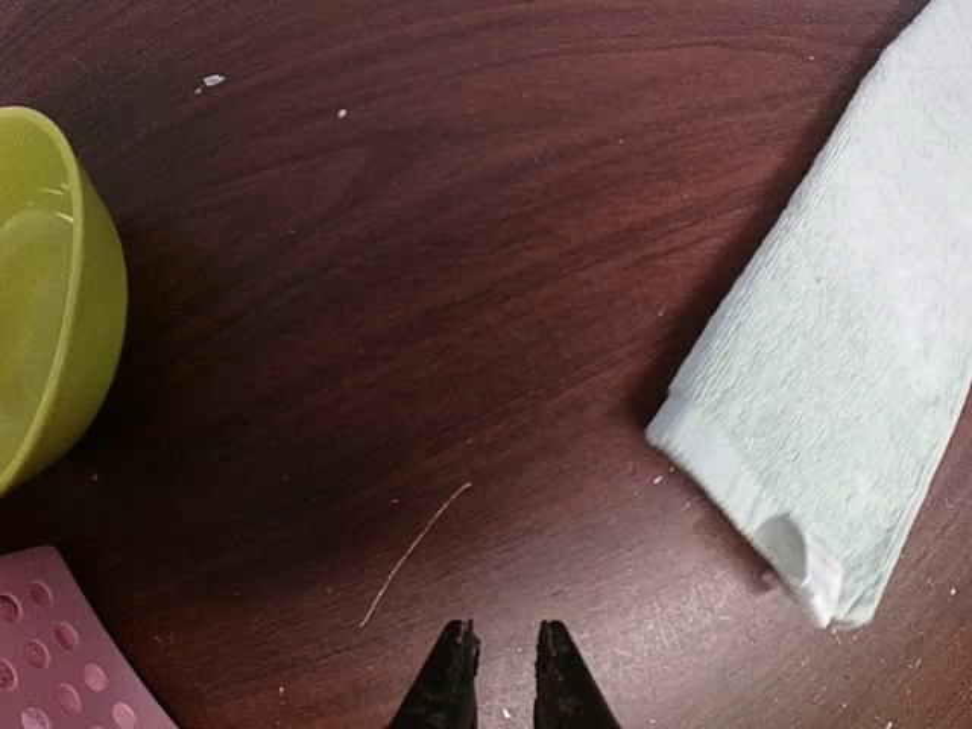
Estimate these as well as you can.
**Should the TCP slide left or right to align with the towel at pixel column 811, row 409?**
right

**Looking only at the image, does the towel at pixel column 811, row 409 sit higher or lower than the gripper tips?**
higher

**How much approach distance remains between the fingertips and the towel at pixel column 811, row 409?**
approximately 6.9 centimetres

